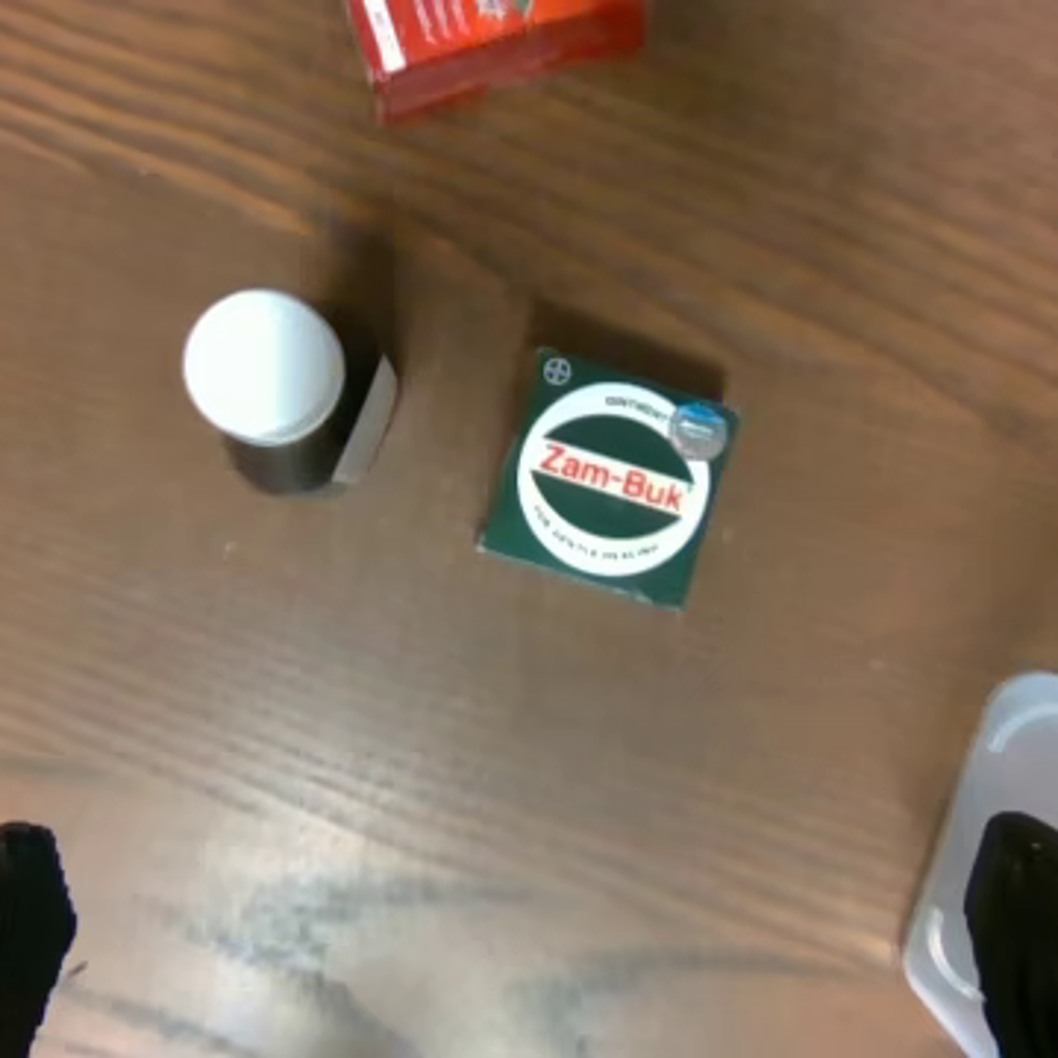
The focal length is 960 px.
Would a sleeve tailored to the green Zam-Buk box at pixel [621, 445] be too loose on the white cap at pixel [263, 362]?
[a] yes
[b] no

a

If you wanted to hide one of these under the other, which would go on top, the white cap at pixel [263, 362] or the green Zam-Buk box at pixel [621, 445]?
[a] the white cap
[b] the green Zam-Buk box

b

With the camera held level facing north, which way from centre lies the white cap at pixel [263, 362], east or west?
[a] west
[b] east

a

